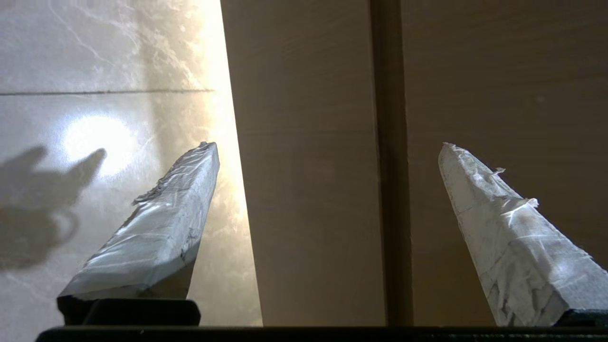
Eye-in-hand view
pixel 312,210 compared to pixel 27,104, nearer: pixel 312,210
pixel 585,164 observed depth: 16.1 centimetres
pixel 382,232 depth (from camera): 28.4 centimetres
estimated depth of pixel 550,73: 16.5 centimetres
